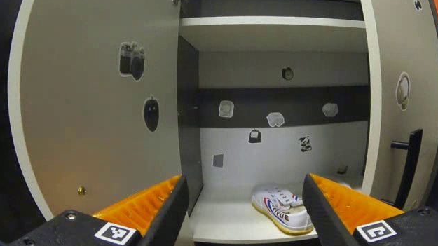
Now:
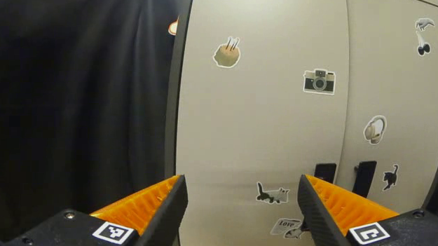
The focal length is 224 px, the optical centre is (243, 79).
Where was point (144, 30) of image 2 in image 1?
hidden
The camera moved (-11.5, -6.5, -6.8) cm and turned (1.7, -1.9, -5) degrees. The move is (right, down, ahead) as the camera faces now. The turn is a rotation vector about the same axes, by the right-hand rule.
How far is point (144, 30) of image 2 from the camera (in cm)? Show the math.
Same point in image 1: hidden, so can't triangulate
Depth ≈ 65.2 cm
